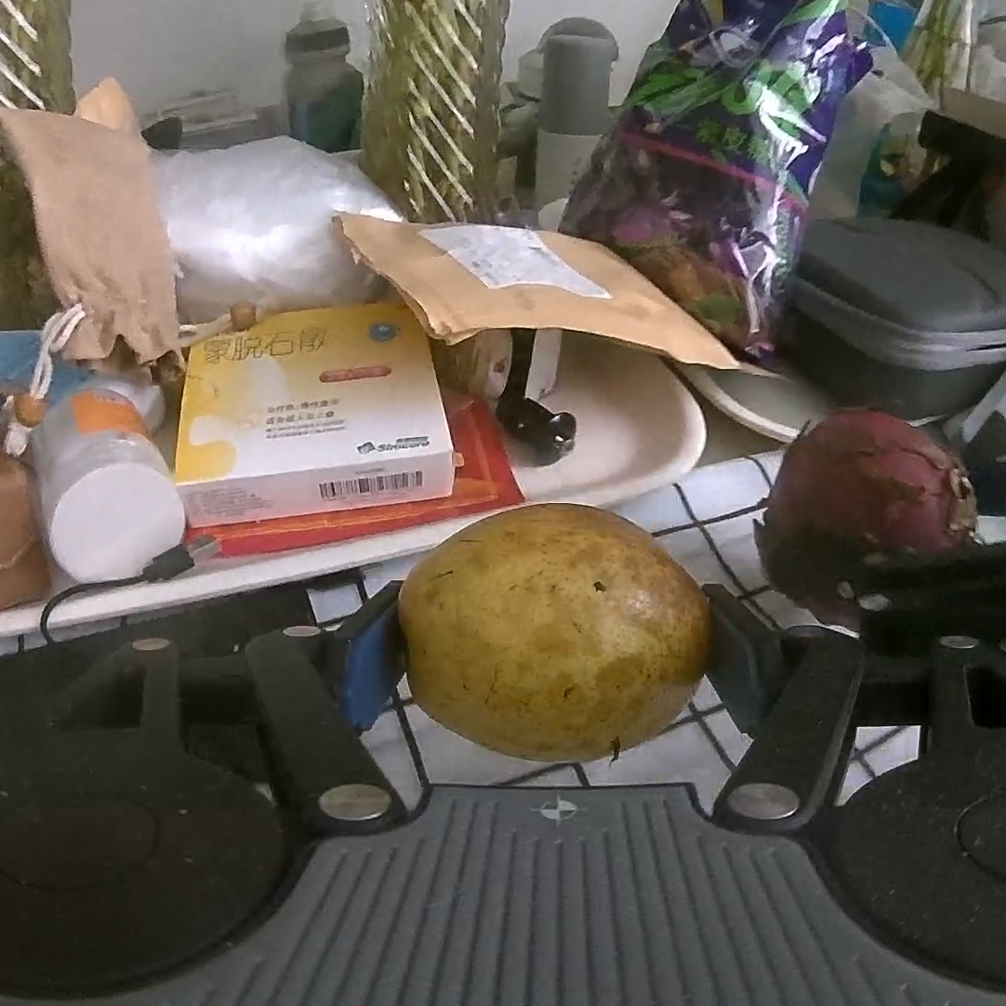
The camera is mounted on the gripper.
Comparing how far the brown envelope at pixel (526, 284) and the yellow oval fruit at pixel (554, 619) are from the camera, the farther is the brown envelope.
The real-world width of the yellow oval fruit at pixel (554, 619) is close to 0.056 meters.
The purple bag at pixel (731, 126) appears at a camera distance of 0.304 meters.
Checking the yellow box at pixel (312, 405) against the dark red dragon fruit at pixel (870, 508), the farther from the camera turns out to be the yellow box.
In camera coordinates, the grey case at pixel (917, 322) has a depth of 0.301 meters.
